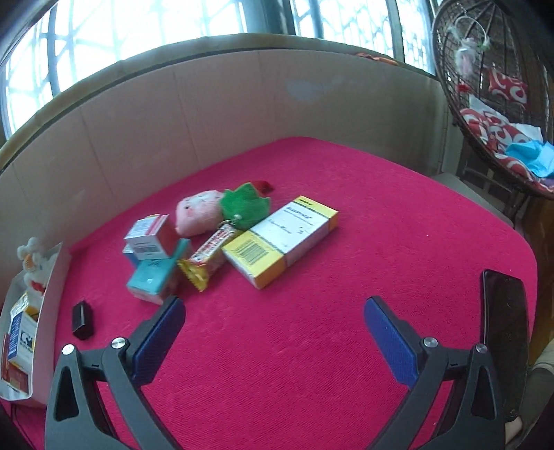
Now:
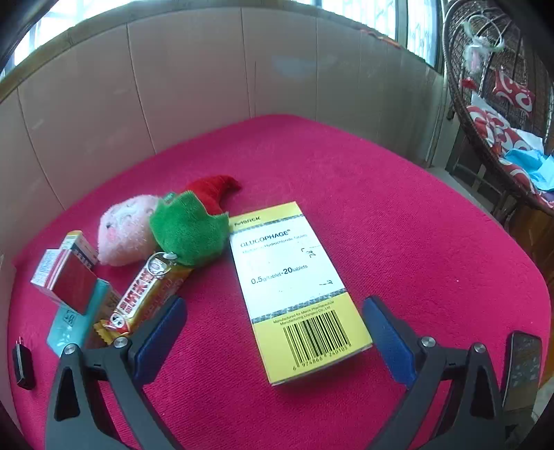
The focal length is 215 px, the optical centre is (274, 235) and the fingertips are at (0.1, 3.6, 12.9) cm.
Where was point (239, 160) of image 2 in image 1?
[269, 171]
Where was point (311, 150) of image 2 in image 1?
[321, 162]
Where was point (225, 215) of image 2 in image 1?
[269, 198]
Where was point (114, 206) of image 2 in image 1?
[187, 198]
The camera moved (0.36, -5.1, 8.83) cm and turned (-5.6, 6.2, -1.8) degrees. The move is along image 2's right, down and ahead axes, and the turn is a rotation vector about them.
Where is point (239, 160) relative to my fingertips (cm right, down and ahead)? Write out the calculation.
In image 1: (269, 171)
Lens distortion: too large to triangulate
Depth by eye ≈ 25.7 cm
Right of the camera ≈ -4.3 cm
Down from the camera ≈ -9.5 cm
Offset = (right, down, depth) - fingertips = (-4.3, -9.5, 25.7) - (0.1, 3.6, 12.9) = (-4.4, -13.1, 12.8) cm
Would the fingertips close on that exact spot? no
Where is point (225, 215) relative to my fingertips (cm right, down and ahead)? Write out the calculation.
In image 1: (269, 198)
Lens distortion: small
With the camera's turn undone = (269, 198) rotated by (5.6, -6.2, 1.8) degrees = (247, 175)
Shift in y = 175 - 215 = -40 px
Pixels from centre = 175 - 235 = -60 px
Depth = (focal length * move down - pixels from centre * move ahead) / shift = (215 * (-5.1) - (-60) * 8.83) / (-40) = (-1096.5 - (-529.8)) / (-40) = -566.7 / (-40) = 14.2 cm
Right of the camera = (x - centre x) * depth / focal length = (225 - 274) * 14.2 / 215 = -3.2 cm
Down from the camera = (y - centre y) * depth / focal length = (215 - 235) * 14.2 / 215 = -1.3 cm
Offset = (right, down, depth) - fingertips = (-3.2, -1.3, 14.2) - (0.1, 3.6, 12.9) = (-3.3, -4.9, 1.3) cm
Would the fingertips close on that exact spot? no
